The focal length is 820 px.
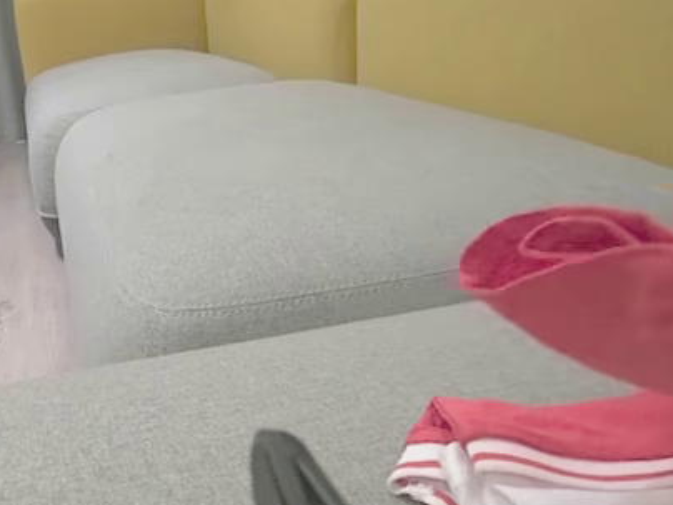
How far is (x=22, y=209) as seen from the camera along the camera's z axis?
2282 mm

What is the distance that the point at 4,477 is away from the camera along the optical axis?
302 millimetres

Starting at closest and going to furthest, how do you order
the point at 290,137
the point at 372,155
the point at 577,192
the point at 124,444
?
the point at 124,444
the point at 577,192
the point at 372,155
the point at 290,137

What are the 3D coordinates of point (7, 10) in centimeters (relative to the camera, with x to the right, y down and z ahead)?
(-132.8, -101.9, 331.7)

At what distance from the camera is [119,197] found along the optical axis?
887 mm

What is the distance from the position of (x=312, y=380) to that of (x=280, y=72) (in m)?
1.77

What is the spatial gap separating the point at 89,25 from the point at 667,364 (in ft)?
8.85

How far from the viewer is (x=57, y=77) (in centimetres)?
228.4

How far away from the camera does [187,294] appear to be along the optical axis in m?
0.63

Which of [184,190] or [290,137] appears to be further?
[290,137]

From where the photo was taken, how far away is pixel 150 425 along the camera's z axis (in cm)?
34.3

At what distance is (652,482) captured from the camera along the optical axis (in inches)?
10.07

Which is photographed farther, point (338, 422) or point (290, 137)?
point (290, 137)

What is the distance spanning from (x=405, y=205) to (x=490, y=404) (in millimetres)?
447

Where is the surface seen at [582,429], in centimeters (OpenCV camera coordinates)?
(7.4, 5.6, 27.8)

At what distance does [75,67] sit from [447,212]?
6.367ft

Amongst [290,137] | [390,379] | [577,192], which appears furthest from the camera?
[290,137]

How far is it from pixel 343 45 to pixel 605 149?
900 mm

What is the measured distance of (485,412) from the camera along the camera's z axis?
0.954 ft

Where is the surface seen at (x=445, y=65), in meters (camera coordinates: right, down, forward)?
(0.150, -0.274, 1.379)

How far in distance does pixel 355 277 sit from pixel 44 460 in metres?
0.36

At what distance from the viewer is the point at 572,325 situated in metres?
0.20

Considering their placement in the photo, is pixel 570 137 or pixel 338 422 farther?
pixel 570 137
